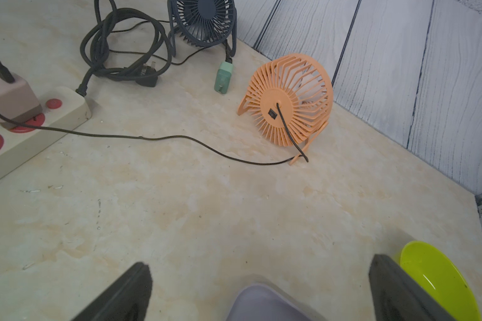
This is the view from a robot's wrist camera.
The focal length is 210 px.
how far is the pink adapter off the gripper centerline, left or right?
10.0 inches to the left

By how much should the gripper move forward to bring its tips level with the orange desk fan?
9.9 inches

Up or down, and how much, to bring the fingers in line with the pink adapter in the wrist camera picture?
1.3 inches up

